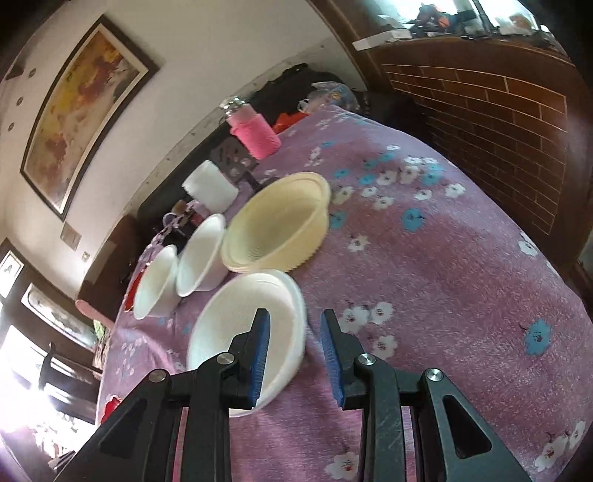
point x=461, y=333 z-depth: 0.117 m
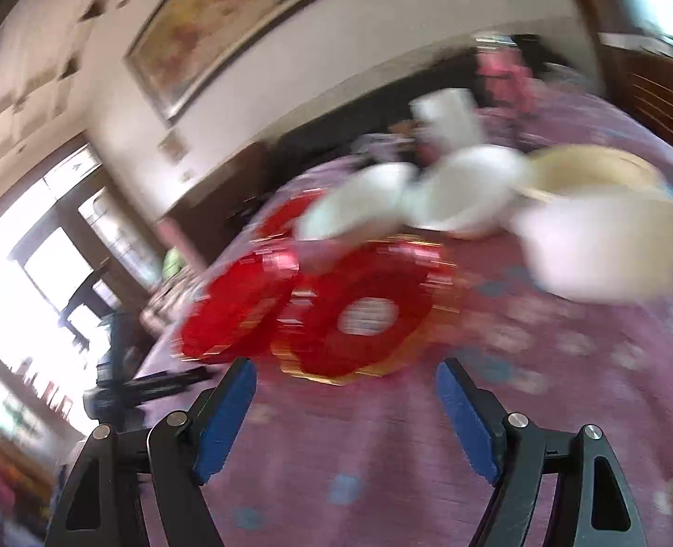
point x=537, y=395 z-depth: 0.133 m
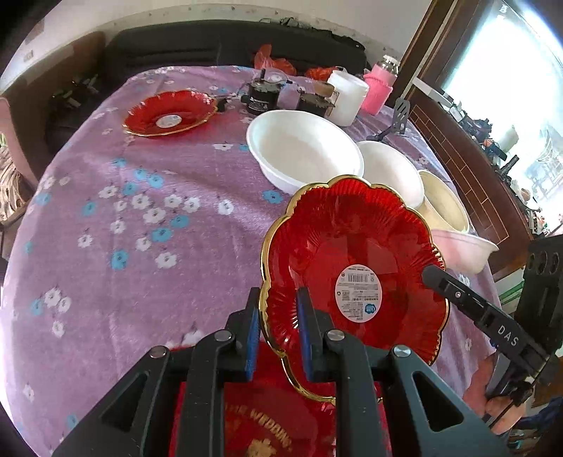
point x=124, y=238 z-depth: 0.190 m
